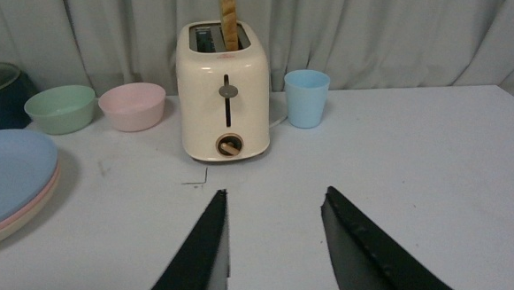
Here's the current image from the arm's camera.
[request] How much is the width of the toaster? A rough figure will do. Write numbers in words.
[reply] five inches
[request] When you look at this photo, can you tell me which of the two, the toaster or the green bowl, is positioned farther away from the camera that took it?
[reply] the green bowl
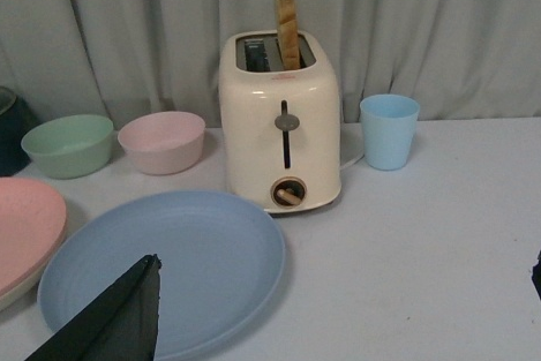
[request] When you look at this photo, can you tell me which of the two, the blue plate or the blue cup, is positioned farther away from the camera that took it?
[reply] the blue cup
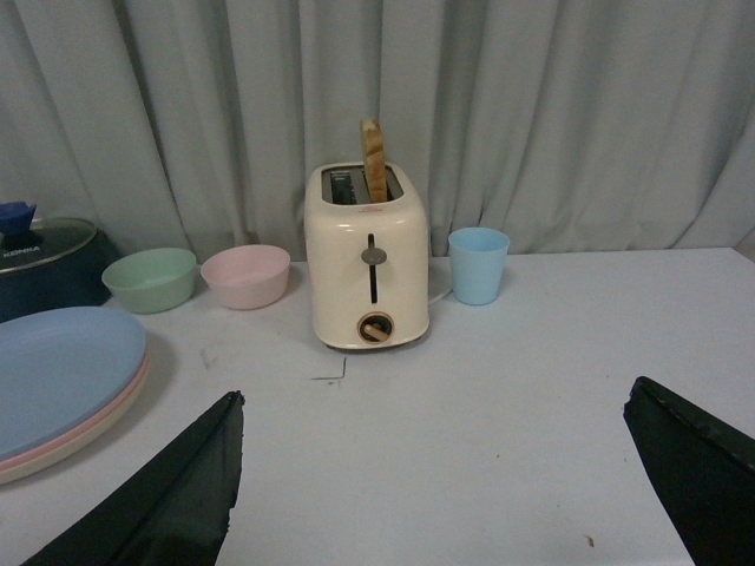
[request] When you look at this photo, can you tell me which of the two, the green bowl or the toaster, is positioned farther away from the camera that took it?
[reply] the green bowl
